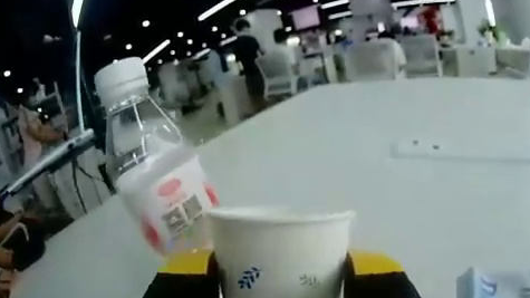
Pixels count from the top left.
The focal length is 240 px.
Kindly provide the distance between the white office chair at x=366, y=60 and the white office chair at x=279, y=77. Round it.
approximately 43 inches
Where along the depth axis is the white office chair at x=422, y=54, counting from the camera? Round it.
approximately 86 inches
